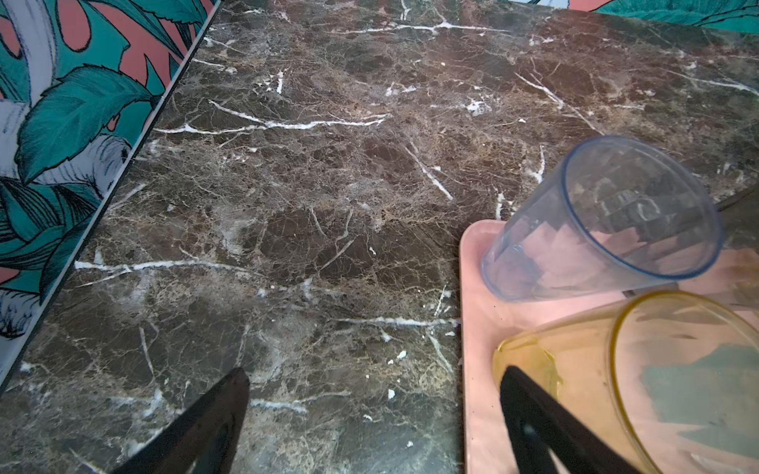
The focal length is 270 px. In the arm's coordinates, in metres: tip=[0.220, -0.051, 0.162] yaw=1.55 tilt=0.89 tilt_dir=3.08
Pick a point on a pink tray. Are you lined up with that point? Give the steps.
Pink tray: at (494, 320)
Going straight down, the gripper lands at: (359, 368)
Offset right in the picture ≈ 0.127 m
Offset up in the picture ≈ 0.039 m
Picture right, in the arm's axes = (cos(yaw), sin(yaw)) = (cos(1.55), sin(1.55)) = (0.021, 1.000)
Picture up, in the arm's axes = (-sin(yaw), cos(yaw)) = (-1.000, 0.021)
Move = offset right · picture right + offset up · picture up = 0.127 · (0.021, 1.000) + 0.039 · (-1.000, 0.021) = (-0.036, 0.128) m
Target = tip + move = (0.220, -0.051) + (-0.036, 0.128) = (0.184, 0.077) m
Length of the move = √((-0.036)² + 0.128²) = 0.133 m
Lined up (within 0.02 m)? 0.133 ≥ 0.02, so no
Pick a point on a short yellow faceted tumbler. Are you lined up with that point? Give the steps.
Short yellow faceted tumbler: at (649, 364)
Going straight down, the gripper lands at: (359, 368)
Offset right in the picture ≈ 0.170 m
Offset up in the picture ≈ 0.005 m
Picture right, in the arm's axes = (cos(yaw), sin(yaw)) = (cos(1.55), sin(1.55)) = (0.021, 1.000)
Picture up, in the arm's axes = (-sin(yaw), cos(yaw)) = (-1.000, 0.021)
Move = offset right · picture right + offset up · picture up = 0.170 · (0.021, 1.000) + 0.005 · (-1.000, 0.021) = (-0.001, 0.170) m
Target = tip + move = (0.220, -0.051) + (-0.001, 0.170) = (0.219, 0.119) m
Length of the move = √((-0.001)² + 0.170²) = 0.170 m
Lined up (within 0.02 m)? 0.170 ≥ 0.02, so no
